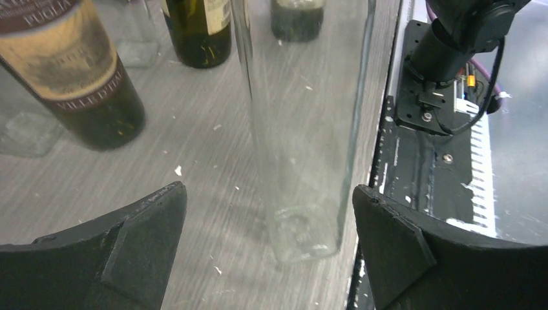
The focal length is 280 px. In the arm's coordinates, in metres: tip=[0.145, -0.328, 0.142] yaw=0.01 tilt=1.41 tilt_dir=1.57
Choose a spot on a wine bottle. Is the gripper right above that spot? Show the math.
Wine bottle: pixel (59, 58)
Where the gripper would land: (262, 246)
Gap right in the image: about -0.142 m
Gap up in the image: about 0.090 m
Image right, in the arm's axes = (cos(yaw), sin(yaw)) = (cos(0.01), sin(0.01)) = (1.000, 0.010)
Image up, in the arm's axes = (-sin(yaw), cos(yaw)) = (-0.010, 1.000)
Move = gap right * image right + gap up * image up = -0.142 * (1.000, 0.010) + 0.090 * (-0.010, 1.000) = (-0.143, 0.089) m
Goal = tip + move = (0.145, -0.328) + (-0.143, 0.089) = (0.002, -0.239) m
Length of the move = sqrt((-0.143)^2 + 0.089^2) = 0.168 m
Lined up (within 0.02 m)? 0.168 >= 0.02, so no
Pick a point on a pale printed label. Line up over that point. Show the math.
Pale printed label: pixel (214, 16)
Where the gripper would land: (262, 246)
Gap right in the image: about -0.059 m
Gap up in the image: about 0.220 m
Image right, in the arm's axes = (cos(yaw), sin(yaw)) = (cos(0.01), sin(0.01)) = (1.000, 0.010)
Image up, in the arm's axes = (-sin(yaw), cos(yaw)) = (-0.010, 1.000)
Move = gap right * image right + gap up * image up = -0.059 * (1.000, 0.010) + 0.220 * (-0.010, 1.000) = (-0.061, 0.219) m
Goal = tip + move = (0.145, -0.328) + (-0.061, 0.219) = (0.084, -0.109) m
Length of the move = sqrt((-0.061)^2 + 0.219^2) = 0.227 m
Lined up before moving (within 0.02 m)? 0.227 >= 0.02, so no
